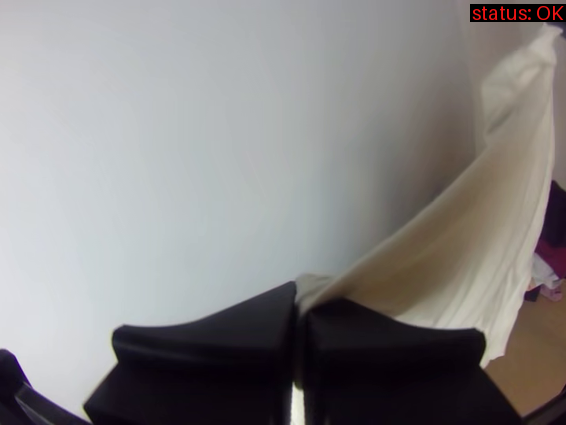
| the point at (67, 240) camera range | 37.4cm |
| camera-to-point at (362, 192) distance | 60.3cm |
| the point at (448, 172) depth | 73.5cm |
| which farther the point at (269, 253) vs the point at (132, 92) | the point at (269, 253) |
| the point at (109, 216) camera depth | 40.1cm |
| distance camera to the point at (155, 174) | 41.9cm |
